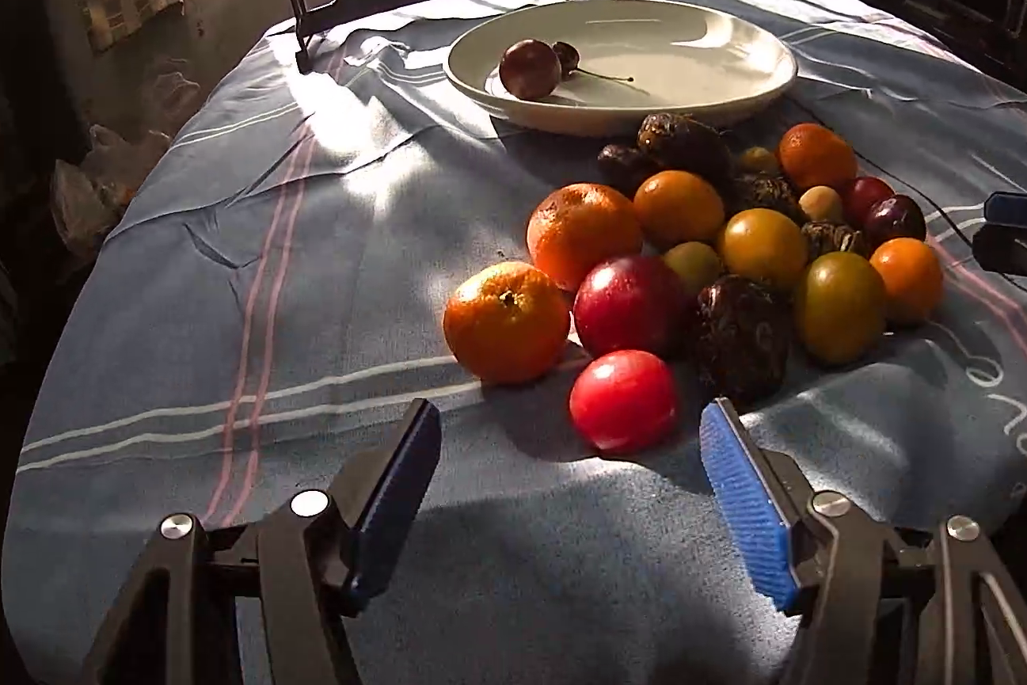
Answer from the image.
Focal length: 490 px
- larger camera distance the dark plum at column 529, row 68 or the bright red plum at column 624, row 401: dark plum
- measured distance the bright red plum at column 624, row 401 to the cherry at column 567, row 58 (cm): 28.4
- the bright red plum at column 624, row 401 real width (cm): 3.2
